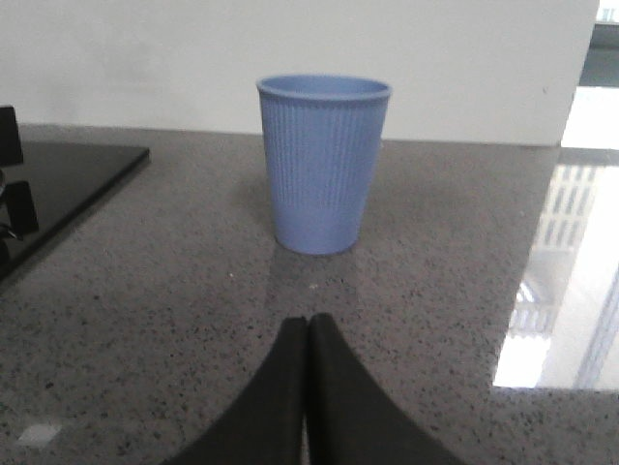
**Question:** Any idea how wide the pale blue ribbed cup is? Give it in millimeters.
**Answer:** About 67 mm

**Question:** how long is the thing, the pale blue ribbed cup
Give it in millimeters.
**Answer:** About 121 mm

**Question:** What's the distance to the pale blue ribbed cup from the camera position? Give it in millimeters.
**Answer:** About 271 mm

